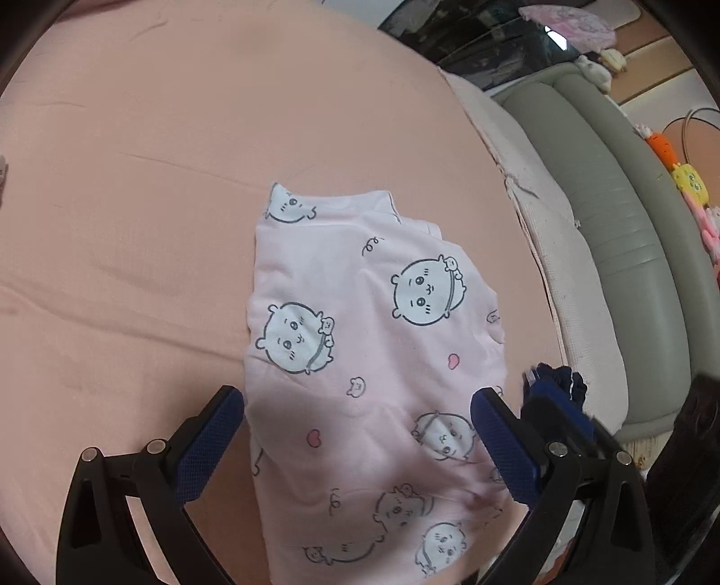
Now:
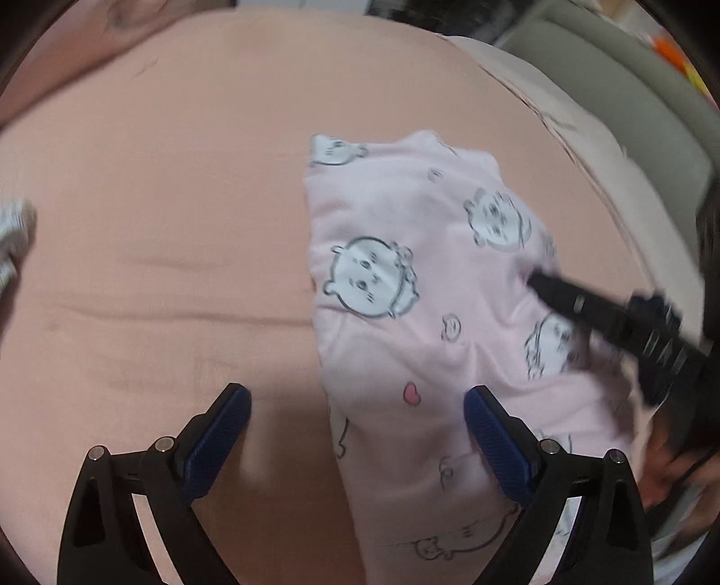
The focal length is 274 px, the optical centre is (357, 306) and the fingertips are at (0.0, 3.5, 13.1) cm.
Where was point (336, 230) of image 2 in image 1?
[274, 290]
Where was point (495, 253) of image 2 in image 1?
[410, 325]
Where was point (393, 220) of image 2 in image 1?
[323, 290]
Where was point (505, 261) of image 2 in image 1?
[418, 334]
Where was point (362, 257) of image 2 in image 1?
[292, 318]
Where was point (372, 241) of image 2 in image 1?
[302, 307]
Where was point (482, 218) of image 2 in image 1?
[407, 289]
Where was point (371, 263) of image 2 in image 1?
[298, 325]
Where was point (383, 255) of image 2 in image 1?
[309, 321]
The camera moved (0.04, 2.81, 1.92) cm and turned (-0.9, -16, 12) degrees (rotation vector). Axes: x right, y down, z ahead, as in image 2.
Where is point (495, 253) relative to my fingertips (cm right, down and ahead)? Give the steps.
In image 1: (410, 325)
Lens distortion: too large to triangulate
Depth by eye: about 16.2 cm
Right of the camera: about 9.1 cm
Down from the camera: about -3.5 cm
Offset = (right, down, depth) - fingertips = (9.1, -3.5, 16.2) - (0.0, 3.5, 13.1) = (9.1, -7.0, 3.1) cm
If I closed now, would that point be between the fingertips? no
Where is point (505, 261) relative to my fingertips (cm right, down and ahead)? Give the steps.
In image 1: (418, 334)
Lens distortion: too large to triangulate
Depth by eye: about 16.2 cm
Right of the camera: about 9.9 cm
Down from the camera: about -3.0 cm
Offset = (right, down, depth) - fingertips = (9.9, -3.0, 16.2) - (0.0, 3.5, 13.1) = (9.9, -6.5, 3.1) cm
If I closed now, would that point be between the fingertips? no
